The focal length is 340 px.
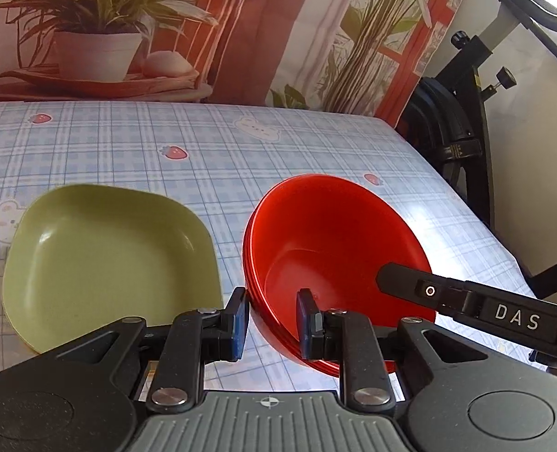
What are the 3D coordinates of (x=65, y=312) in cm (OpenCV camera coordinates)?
(-14.7, 6.1, 20.0)

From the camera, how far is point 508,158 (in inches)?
36.36

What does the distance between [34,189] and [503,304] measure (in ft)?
1.21

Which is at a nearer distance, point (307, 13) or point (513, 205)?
point (307, 13)

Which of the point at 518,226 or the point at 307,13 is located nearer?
the point at 307,13

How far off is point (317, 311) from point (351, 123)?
21.05 inches

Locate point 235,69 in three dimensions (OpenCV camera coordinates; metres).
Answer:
(-0.079, -0.286, 0.581)

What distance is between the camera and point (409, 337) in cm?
8.4

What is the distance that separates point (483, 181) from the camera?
754 millimetres

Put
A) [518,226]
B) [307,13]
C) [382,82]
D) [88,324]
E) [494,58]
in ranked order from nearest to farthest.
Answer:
[88,324] → [307,13] → [382,82] → [494,58] → [518,226]

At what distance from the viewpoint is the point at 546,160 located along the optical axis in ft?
2.65

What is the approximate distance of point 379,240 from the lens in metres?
0.21

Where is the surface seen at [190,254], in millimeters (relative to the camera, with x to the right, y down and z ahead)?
(-69, 23, 262)

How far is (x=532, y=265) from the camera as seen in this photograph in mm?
881

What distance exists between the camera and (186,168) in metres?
0.36

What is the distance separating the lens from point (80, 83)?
45.1 cm

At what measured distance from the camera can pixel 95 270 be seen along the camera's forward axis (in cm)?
23.8

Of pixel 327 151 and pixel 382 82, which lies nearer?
pixel 327 151

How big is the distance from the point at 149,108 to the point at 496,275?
0.55 m

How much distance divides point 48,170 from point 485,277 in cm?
56.0

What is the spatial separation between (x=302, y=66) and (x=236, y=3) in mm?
198

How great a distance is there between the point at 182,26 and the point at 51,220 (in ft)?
1.31

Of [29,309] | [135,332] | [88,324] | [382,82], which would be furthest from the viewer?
[382,82]
